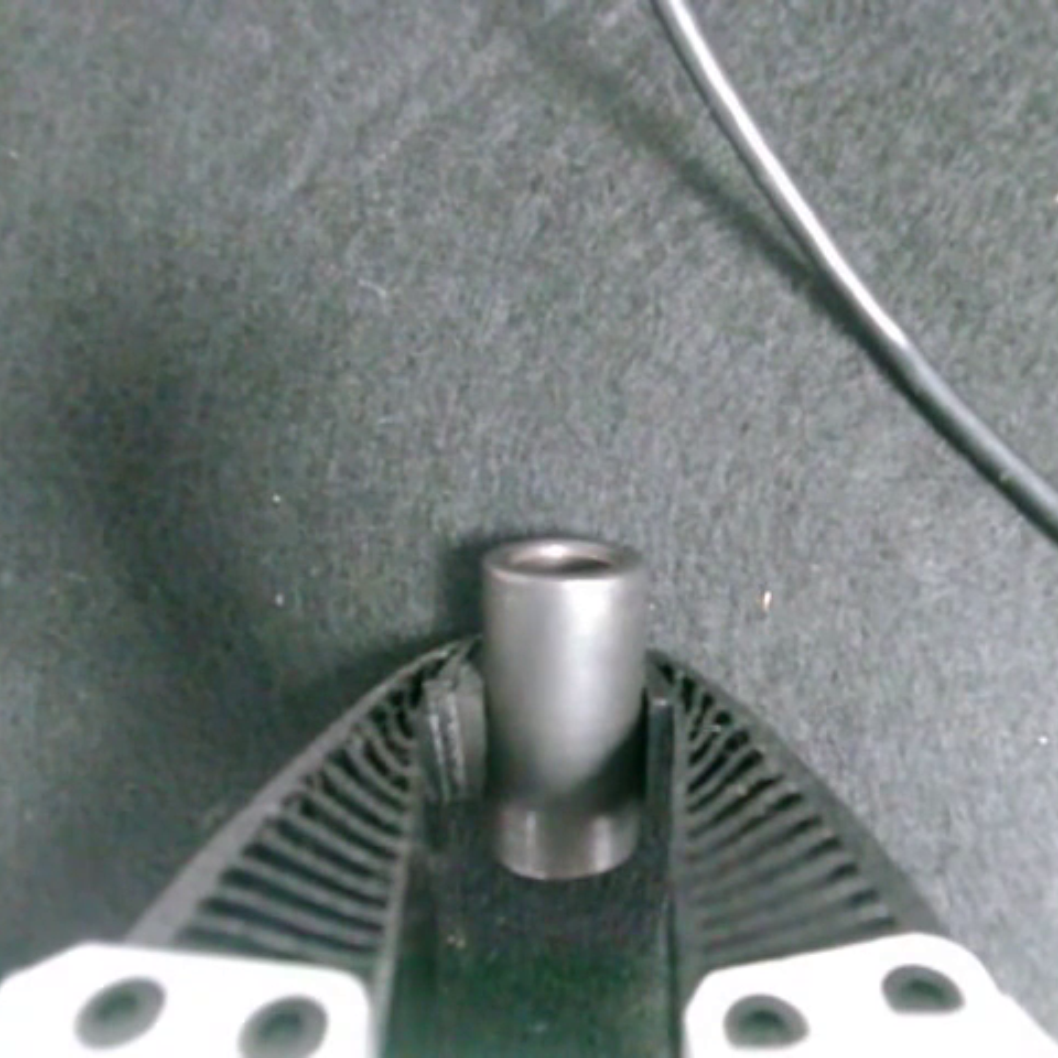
object length the upright sleeve = 1.6 inches
the upright sleeve - width = 0.7 inches
the upright sleeve z distance from camera = 4.3 inches
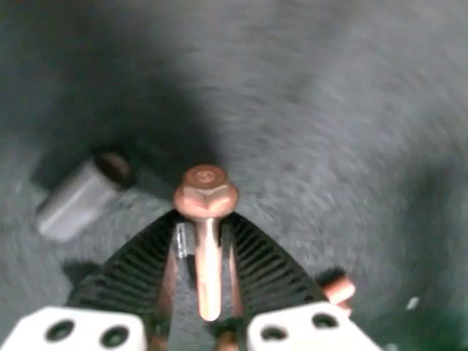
the grey sleeve - width = 0.7 inches
the grey sleeve z distance from camera = 4.6 inches
